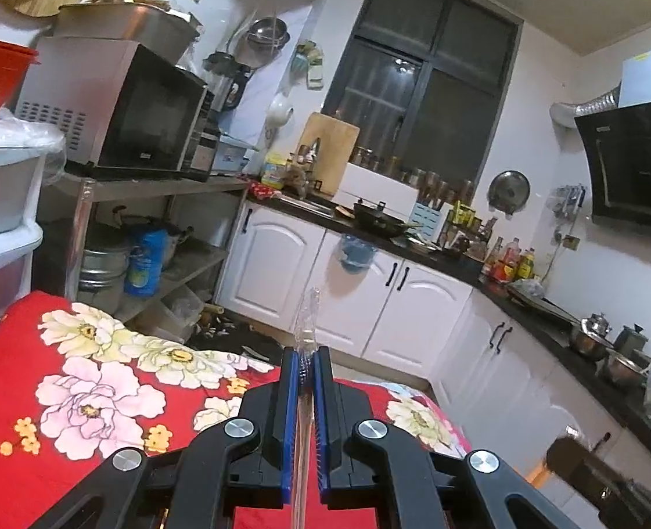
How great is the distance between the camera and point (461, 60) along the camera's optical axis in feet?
7.025

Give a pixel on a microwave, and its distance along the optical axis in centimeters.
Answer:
(142, 119), 65.9 centimeters

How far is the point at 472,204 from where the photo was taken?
2.218 meters

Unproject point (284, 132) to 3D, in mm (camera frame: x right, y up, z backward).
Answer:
(-247, 833, -2138)

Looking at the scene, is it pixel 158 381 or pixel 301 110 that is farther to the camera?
pixel 301 110

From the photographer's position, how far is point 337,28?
198.4 cm

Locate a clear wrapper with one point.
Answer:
(299, 514)

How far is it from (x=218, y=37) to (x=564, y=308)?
89.98 inches

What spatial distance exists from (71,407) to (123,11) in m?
0.716

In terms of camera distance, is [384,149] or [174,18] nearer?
[174,18]

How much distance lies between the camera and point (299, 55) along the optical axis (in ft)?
6.147

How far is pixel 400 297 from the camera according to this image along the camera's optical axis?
178.9 centimetres

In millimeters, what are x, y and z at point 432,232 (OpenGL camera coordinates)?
(687, 207, -2231)

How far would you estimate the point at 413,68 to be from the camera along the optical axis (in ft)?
7.210

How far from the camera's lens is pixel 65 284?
56.1 cm

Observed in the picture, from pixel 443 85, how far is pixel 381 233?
1.301m

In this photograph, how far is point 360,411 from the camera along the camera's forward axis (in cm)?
8.8

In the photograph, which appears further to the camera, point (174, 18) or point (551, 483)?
point (551, 483)

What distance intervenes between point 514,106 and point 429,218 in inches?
41.73
